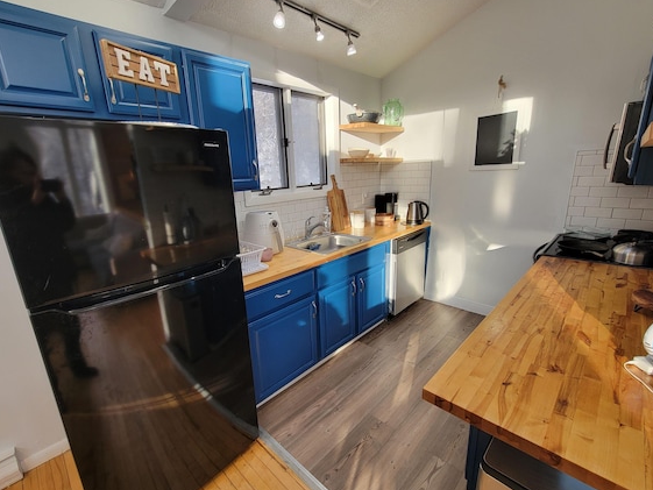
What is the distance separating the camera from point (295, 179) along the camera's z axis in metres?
2.70

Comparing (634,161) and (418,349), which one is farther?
(418,349)

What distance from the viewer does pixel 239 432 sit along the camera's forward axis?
5.02ft

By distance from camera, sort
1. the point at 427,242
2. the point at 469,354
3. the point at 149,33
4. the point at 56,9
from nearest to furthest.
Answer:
the point at 469,354, the point at 56,9, the point at 149,33, the point at 427,242

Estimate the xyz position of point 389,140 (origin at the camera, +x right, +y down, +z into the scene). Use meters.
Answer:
(0.67, -1.12, 3.36)

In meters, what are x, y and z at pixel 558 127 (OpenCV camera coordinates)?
(1.75, -0.89, 2.42)

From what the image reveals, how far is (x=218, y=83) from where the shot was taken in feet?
5.66

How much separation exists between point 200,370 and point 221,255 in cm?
51

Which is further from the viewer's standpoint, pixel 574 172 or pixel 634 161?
pixel 574 172

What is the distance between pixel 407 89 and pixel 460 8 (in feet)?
2.38

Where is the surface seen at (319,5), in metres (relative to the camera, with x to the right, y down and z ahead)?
(-0.05, -1.57, 2.05)

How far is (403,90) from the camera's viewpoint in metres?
3.17

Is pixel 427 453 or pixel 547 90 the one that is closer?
pixel 427 453

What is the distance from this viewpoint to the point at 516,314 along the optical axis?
4.12ft

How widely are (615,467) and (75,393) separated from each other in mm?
1473

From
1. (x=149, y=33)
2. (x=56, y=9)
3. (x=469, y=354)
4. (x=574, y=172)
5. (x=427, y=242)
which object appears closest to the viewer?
(x=469, y=354)

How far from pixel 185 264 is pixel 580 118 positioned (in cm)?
284

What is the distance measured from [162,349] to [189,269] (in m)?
0.33

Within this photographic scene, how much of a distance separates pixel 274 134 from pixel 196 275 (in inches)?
65.8

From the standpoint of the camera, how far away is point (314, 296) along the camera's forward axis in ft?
6.83

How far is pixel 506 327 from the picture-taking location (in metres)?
1.15

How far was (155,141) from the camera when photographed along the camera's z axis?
107 cm

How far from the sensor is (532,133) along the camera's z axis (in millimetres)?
2538
